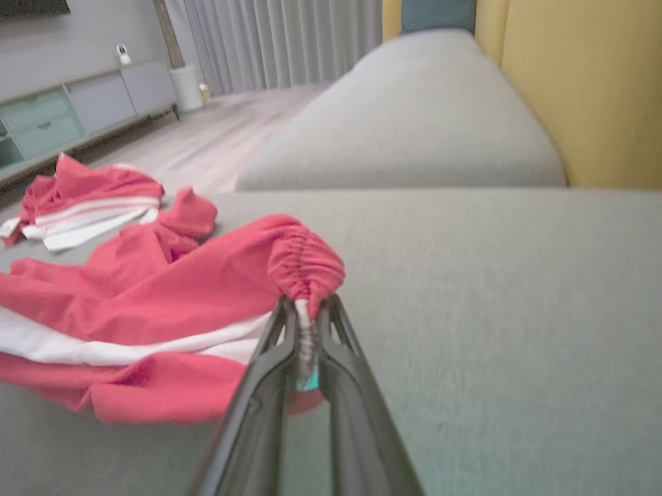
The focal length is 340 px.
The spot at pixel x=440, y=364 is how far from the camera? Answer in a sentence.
The distance from the camera to the spot at pixel x=440, y=364 is 18.1 cm.
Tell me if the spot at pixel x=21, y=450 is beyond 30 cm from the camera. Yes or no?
no
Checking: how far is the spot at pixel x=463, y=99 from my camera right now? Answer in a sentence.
From the lens, the spot at pixel x=463, y=99 is about 73.9 cm away.
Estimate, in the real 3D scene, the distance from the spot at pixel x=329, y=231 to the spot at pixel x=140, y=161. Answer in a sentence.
The actual distance between the spot at pixel x=329, y=231 and the spot at pixel x=140, y=161 is close to 217.5 cm.
